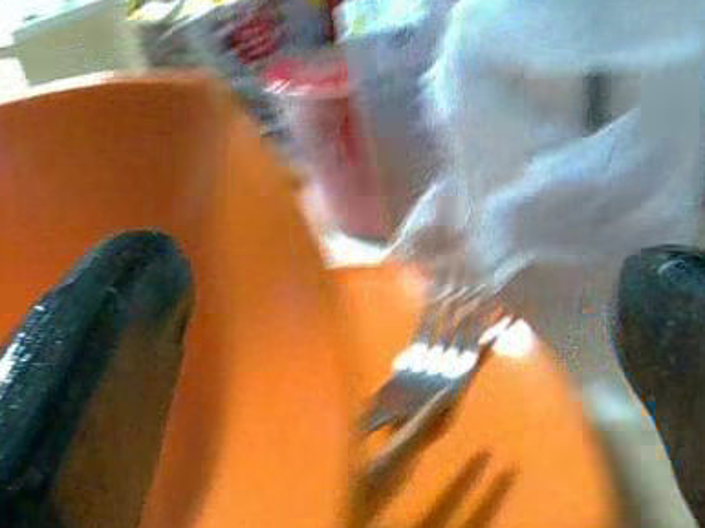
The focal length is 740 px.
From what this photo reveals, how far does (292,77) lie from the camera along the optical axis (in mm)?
363

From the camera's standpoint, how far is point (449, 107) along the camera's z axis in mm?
219

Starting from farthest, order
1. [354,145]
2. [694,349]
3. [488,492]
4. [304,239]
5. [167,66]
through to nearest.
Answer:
[167,66] → [354,145] → [488,492] → [304,239] → [694,349]

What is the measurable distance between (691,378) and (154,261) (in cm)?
6.5

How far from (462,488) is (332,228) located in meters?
0.21

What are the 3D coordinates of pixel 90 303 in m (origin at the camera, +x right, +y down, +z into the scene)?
(-0.027, 0.004, 0.075)

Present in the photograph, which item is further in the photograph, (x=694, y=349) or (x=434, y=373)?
(x=434, y=373)

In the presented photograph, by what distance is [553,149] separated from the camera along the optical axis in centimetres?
22.7

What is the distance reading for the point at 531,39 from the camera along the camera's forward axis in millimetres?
214

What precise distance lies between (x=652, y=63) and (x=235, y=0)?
0.28m

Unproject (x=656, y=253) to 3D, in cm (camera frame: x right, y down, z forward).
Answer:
(4.0, -0.1, 9.6)

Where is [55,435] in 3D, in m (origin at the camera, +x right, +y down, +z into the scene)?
(-0.025, 0.014, 0.062)

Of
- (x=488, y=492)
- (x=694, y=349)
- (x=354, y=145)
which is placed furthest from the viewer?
(x=354, y=145)

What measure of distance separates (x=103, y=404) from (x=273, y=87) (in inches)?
12.02

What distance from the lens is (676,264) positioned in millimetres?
90

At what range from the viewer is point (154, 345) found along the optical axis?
0.09 m

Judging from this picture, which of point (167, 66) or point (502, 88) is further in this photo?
point (167, 66)

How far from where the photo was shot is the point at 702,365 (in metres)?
0.08

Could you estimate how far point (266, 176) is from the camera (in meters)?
0.18

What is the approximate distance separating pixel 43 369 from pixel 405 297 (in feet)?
0.73

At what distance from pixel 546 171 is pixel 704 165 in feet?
0.17

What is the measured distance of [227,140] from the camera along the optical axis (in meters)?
0.20

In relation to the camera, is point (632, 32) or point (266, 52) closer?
point (632, 32)
